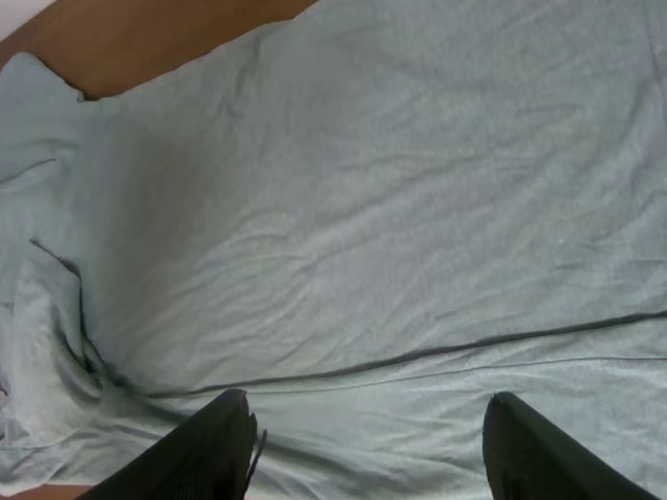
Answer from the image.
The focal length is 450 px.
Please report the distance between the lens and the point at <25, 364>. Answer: ~49.6 cm
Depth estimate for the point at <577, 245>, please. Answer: ~25.0 cm
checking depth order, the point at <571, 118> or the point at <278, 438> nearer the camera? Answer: the point at <571, 118>
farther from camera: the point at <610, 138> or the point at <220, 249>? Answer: the point at <220, 249>
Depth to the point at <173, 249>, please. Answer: ~39.9 cm
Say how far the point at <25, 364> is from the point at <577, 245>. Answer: ~53.9 cm
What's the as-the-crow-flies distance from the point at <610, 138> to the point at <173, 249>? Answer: ~33.8 cm
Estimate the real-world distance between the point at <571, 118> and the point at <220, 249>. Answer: ~27.1 cm
